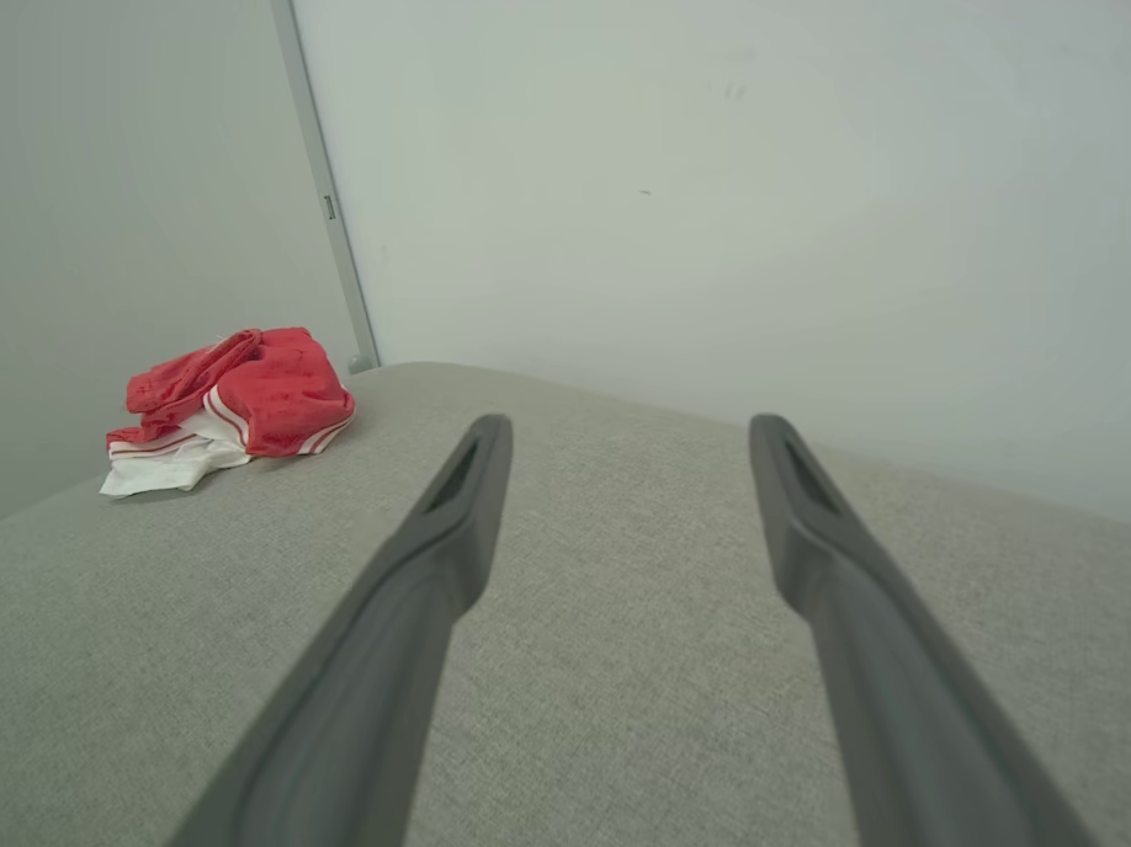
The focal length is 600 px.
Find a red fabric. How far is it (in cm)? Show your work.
Location: (264, 381)
Edges: (127, 392), (346, 392)
Apparent size = 346 - 127 = 219 px
Real size ≈ 16.1 cm
Depth = focal length · real size / apparent size = 600 · 16.1 / 219 = 44.1 cm
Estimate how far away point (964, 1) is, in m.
0.441
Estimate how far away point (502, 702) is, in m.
0.249
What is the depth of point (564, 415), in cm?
51.6
